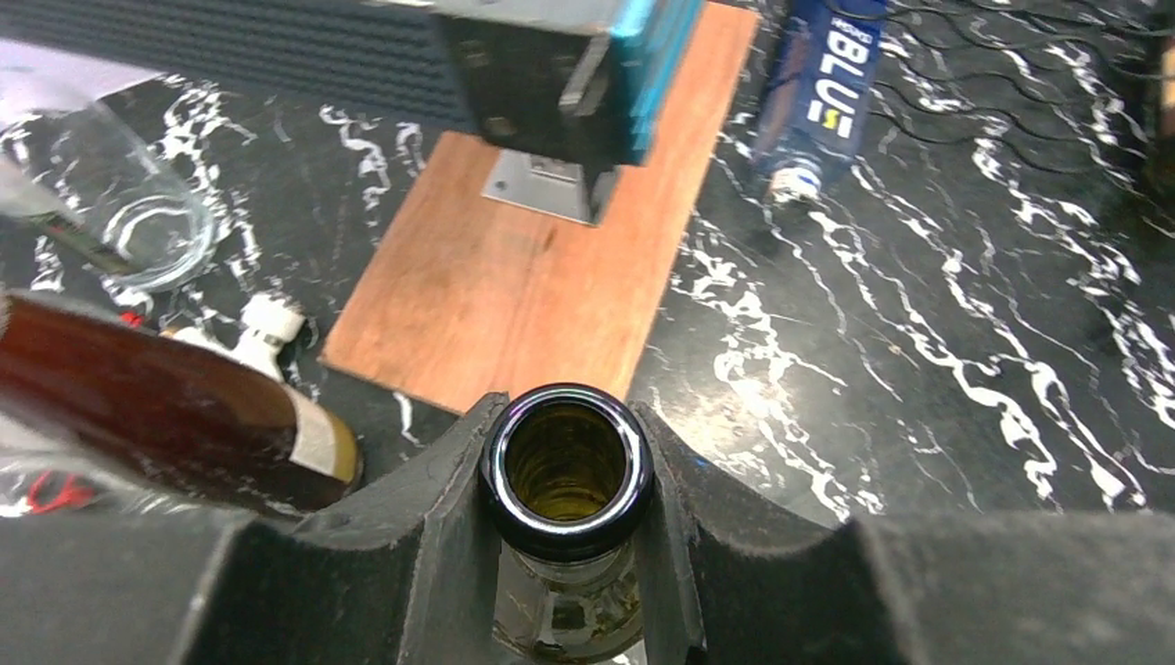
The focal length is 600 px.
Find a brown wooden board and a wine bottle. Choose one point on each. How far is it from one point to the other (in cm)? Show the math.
Brown wooden board: pixel (503, 304), depth ≈ 44.6 cm
Wine bottle: pixel (153, 402), depth ≈ 23.8 cm
Gap in the image plane ≈ 12.7 cm
Depth gap = 44.6 - 23.8 = 20.8 cm
Distance = √(gap in the image plane² + depth gap²) = √(12.7² + 20.8²) = 24.4 cm
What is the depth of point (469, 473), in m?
0.097
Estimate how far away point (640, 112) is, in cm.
14.1
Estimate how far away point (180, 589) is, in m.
0.032
